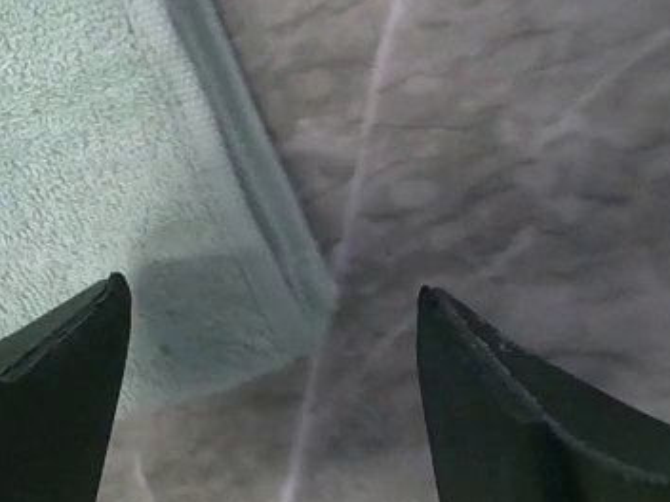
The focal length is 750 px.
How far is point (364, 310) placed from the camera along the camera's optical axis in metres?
0.169

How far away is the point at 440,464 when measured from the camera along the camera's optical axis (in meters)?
0.132

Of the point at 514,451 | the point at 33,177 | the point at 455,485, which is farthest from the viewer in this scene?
the point at 33,177

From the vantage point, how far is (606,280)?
6.48 inches

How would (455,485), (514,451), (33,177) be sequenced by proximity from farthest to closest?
(33,177) > (455,485) > (514,451)

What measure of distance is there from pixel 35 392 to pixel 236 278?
0.061 metres

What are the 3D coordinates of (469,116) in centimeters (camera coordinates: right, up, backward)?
(2.7, 2.8, -15.4)

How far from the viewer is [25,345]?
0.347ft

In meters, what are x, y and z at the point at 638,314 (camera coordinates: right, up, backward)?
(0.066, -0.014, -0.167)

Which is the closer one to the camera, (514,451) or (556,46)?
(514,451)

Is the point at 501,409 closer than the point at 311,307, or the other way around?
the point at 501,409

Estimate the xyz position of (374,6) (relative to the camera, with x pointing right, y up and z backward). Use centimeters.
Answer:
(0.8, 4.9, -14.7)

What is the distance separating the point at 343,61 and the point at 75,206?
0.062m

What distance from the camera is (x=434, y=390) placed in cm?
13.6

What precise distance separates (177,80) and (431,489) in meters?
0.114

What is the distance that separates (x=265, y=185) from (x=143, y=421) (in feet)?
0.224

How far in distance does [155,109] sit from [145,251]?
31 mm

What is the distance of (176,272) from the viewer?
15.5cm

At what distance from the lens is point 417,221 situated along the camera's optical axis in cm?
16.2

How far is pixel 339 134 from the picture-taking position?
0.511 feet

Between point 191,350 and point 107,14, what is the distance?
73 mm

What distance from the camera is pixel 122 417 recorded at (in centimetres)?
17.3

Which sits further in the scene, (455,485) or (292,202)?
(292,202)
